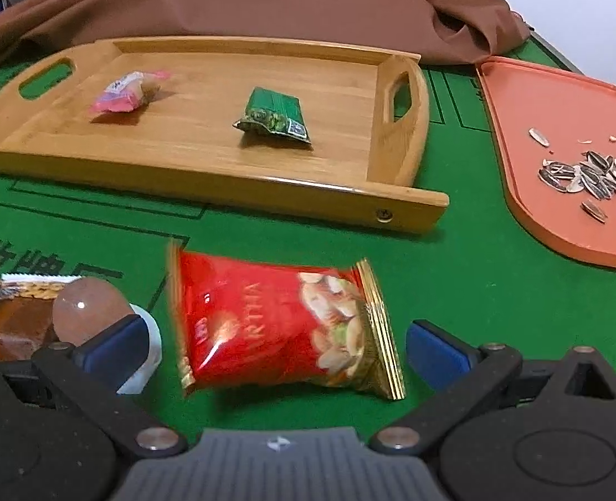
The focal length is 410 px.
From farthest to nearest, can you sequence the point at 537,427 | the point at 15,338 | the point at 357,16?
the point at 357,16 > the point at 15,338 > the point at 537,427

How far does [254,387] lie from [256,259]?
0.070m

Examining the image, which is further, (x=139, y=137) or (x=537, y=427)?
(x=139, y=137)

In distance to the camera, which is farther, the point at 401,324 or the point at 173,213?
the point at 173,213

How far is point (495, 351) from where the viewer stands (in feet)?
0.293

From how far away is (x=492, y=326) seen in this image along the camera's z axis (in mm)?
180

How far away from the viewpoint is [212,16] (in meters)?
0.423

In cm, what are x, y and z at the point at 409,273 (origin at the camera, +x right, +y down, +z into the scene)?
(5.0, 1.2, 20.2)

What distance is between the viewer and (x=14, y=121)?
11.09 inches

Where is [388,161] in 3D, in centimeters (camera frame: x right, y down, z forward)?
(4.7, -5.0, 23.1)

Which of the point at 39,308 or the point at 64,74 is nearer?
the point at 39,308

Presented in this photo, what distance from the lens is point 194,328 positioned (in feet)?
0.371

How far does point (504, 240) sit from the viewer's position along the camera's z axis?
22.1 cm

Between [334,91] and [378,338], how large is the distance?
255 millimetres

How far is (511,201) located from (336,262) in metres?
0.125

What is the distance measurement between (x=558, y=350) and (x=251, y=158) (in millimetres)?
206

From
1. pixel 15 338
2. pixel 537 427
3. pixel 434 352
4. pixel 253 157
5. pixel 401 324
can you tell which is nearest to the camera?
pixel 537 427

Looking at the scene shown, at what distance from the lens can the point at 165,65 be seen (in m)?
0.376

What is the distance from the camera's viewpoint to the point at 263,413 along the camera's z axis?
0.486ft

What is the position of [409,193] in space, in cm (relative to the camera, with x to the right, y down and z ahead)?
(5.1, -2.8, 20.2)

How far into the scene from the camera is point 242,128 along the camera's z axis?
25.9 cm

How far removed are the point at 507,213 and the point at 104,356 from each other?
0.773 ft

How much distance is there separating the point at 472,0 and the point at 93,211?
52.6 cm
